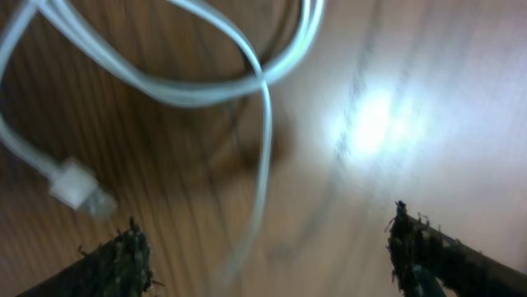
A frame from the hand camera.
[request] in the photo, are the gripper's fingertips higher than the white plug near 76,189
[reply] No.
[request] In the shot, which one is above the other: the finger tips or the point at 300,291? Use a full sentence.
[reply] In the shot, the finger tips are above the point at 300,291.
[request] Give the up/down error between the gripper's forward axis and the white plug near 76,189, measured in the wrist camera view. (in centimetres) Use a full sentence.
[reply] Viewed through the wrist-mounted camera, the white plug near 76,189 is displaced vertically from the gripper's boresight by 0.3 centimeters up.
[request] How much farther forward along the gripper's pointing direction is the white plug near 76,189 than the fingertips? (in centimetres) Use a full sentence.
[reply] The forward offset of the white plug near 76,189 from the gripper's fingertips along the tool axis is 3.1 centimeters.
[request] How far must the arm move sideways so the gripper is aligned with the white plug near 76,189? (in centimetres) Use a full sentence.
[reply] Measured left/right from the fingertips, the white plug near 76,189 sits 8.5 centimeters left.
